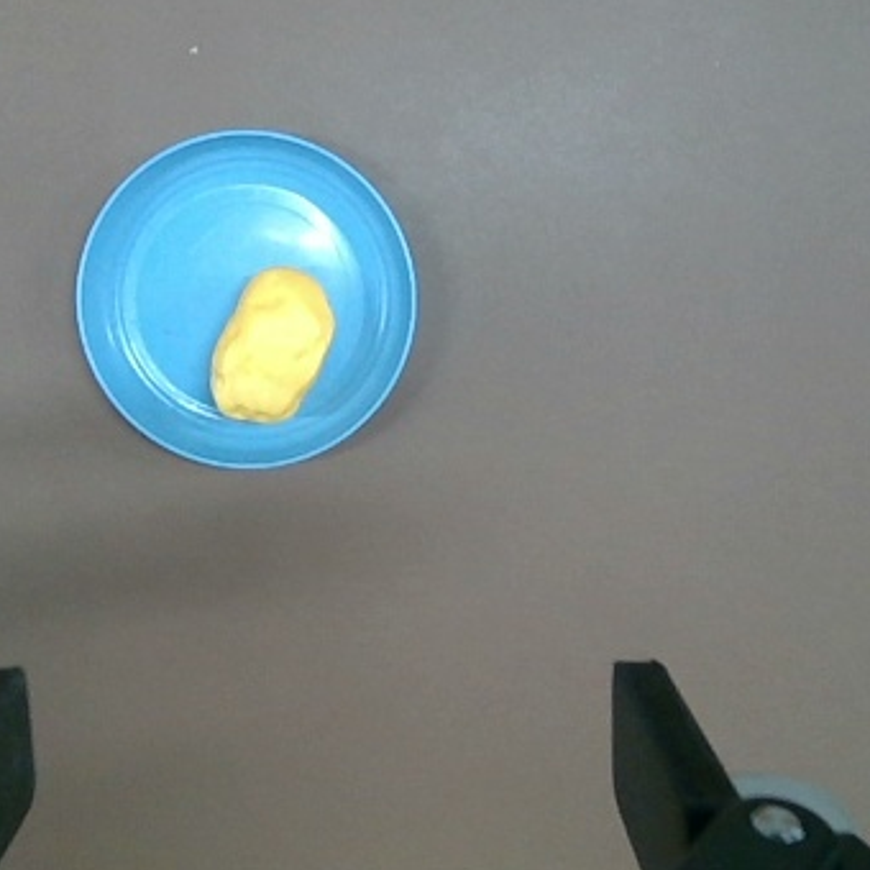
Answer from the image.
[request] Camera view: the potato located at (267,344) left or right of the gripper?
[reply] For the potato located at (267,344), it's left.
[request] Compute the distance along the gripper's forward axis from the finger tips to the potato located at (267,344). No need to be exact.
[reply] It's 0.40 m.
